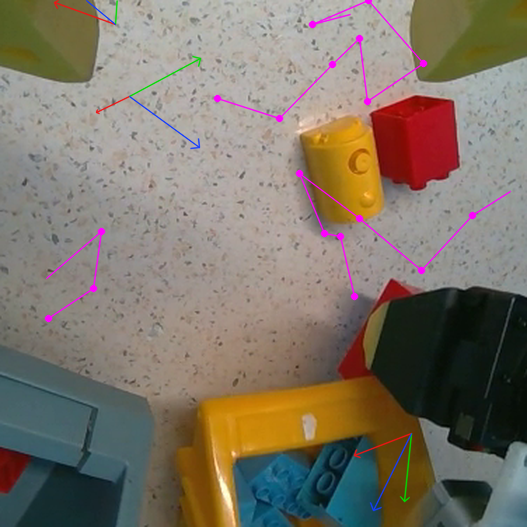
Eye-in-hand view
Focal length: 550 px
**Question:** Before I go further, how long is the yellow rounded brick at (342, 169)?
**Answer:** 5.3 cm.

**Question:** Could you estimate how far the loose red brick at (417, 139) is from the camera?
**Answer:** 28.4 cm.

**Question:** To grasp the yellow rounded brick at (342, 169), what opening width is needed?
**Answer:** 3.6 cm.

